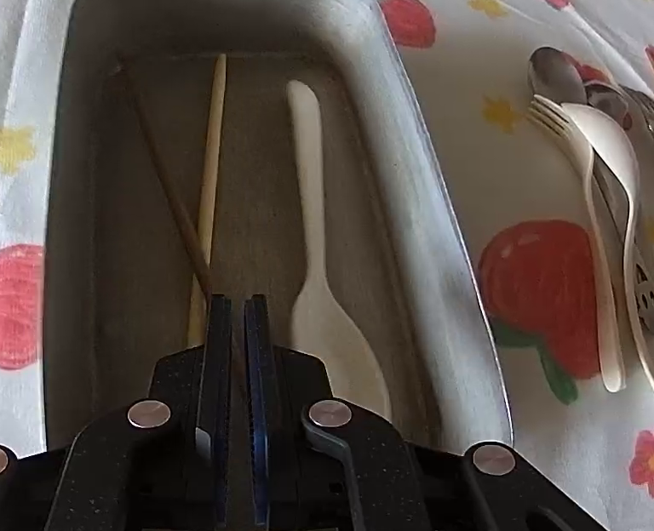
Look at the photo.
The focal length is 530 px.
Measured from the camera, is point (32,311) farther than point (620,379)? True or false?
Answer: False.
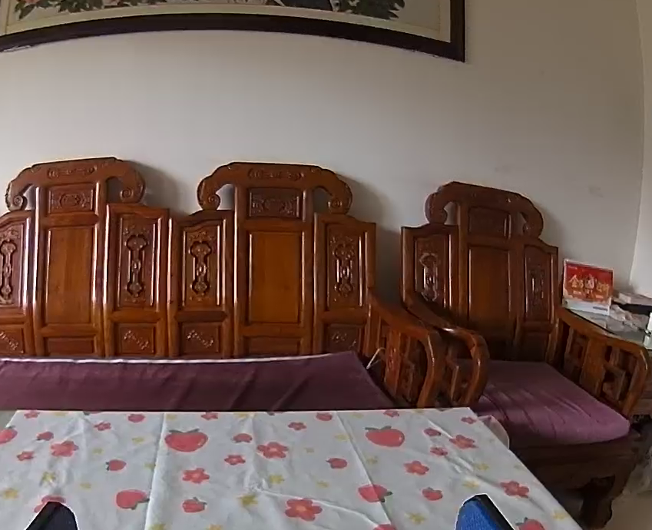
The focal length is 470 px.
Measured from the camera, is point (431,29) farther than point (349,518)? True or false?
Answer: True.
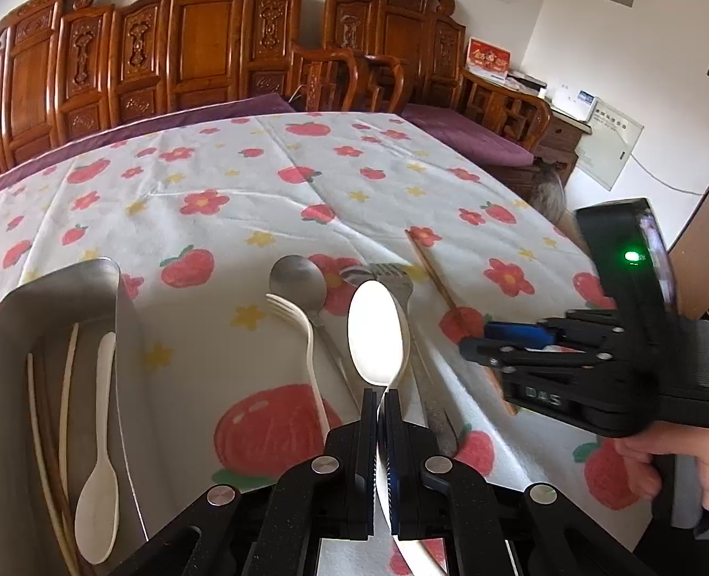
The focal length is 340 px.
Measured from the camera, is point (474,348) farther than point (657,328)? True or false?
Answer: True.
